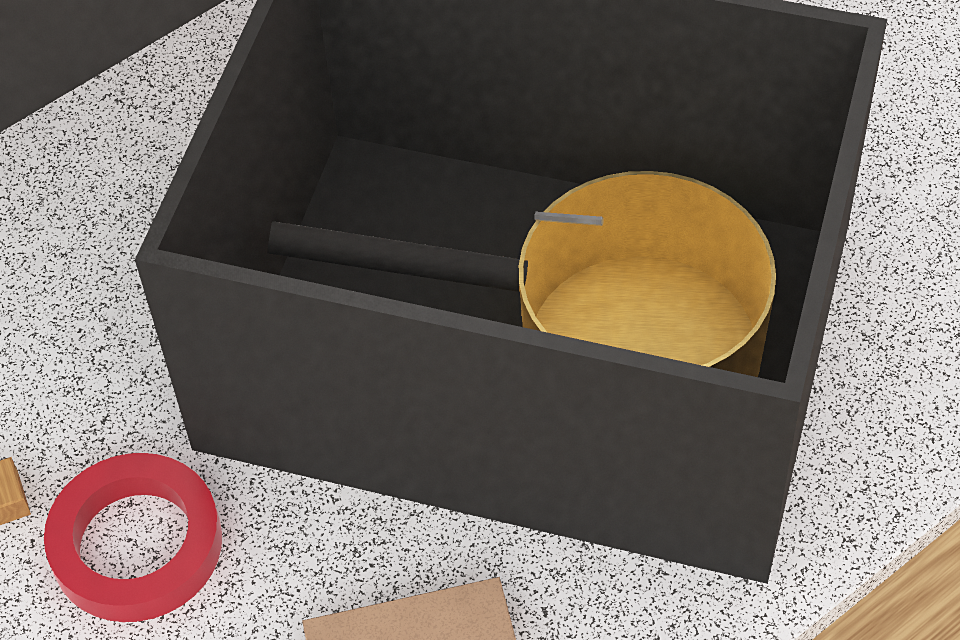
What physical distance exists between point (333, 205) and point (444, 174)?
0.09 metres

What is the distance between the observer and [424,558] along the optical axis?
1.31 meters

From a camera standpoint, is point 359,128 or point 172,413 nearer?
point 172,413

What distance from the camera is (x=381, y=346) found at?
1.19 metres

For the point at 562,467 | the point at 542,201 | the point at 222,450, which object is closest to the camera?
the point at 562,467

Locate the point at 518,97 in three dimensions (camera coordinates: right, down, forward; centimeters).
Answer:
(2.8, -15.9, 142.2)

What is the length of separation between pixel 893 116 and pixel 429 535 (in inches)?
19.53

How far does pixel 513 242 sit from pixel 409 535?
25.0cm

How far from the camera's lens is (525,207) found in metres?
1.47

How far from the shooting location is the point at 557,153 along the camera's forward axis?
4.793ft

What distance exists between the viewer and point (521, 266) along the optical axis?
1323 millimetres

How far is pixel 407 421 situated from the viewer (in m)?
1.25

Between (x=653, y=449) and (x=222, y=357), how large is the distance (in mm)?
277

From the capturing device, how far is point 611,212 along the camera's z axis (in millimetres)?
1393

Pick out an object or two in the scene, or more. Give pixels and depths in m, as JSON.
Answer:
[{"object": "pot", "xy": [612, 276], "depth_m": 1.428}]

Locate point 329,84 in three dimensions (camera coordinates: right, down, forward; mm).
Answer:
(-111, -174, 1468)

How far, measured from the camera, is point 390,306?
3.802 ft

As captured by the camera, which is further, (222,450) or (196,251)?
(222,450)
